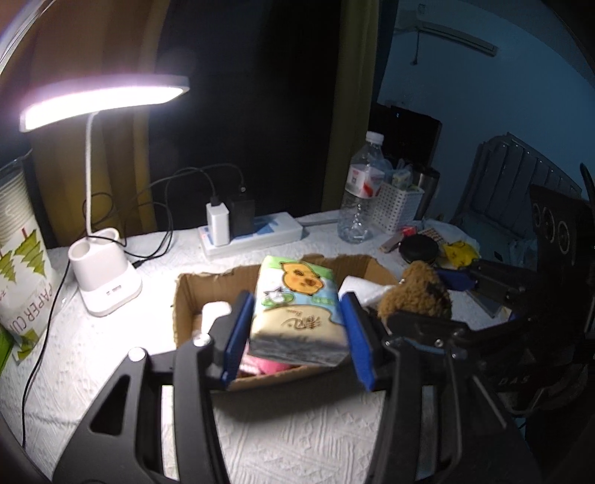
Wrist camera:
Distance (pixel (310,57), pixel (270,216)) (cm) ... 73.2
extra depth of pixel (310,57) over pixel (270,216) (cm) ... 23.6
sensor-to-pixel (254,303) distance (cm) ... 11.2
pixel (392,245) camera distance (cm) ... 46.6
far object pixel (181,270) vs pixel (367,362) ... pixel (181,270)
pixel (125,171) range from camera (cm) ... 37.6
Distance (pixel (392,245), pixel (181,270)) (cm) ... 41.7
